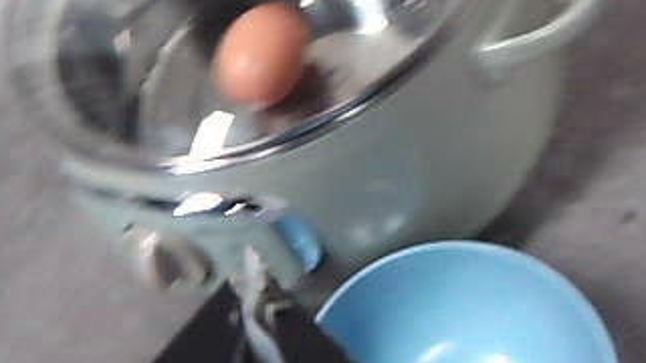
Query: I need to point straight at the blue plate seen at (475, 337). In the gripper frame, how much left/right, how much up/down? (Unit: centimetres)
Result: Go 9.5 cm right and 15.2 cm down.
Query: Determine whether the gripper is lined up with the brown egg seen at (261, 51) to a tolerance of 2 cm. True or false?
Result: False.
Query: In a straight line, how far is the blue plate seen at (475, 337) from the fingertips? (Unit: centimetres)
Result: roughly 27.8 cm
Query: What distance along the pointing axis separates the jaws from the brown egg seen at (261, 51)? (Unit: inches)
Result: 12.0 in more.
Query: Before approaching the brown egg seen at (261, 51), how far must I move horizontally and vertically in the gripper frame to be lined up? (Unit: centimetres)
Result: You'd move 0.5 cm right and 5.3 cm down.
